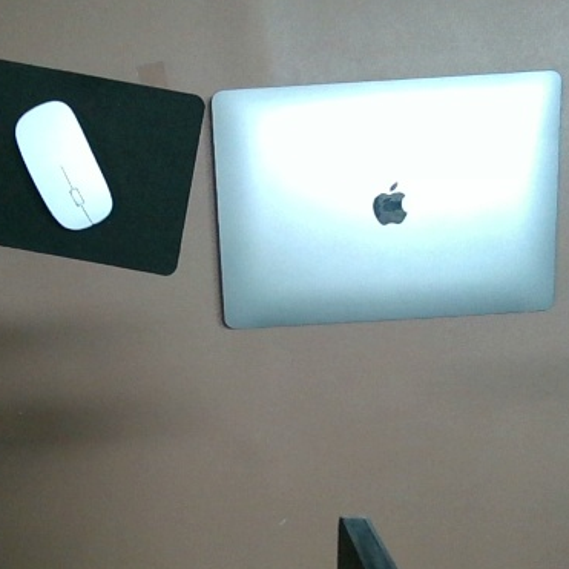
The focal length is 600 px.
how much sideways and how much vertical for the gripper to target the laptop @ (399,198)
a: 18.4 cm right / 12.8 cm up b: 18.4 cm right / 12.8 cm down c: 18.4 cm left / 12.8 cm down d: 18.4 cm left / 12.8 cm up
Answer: a: 18.4 cm right / 12.8 cm up
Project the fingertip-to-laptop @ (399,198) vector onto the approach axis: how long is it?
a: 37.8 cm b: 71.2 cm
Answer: a: 37.8 cm
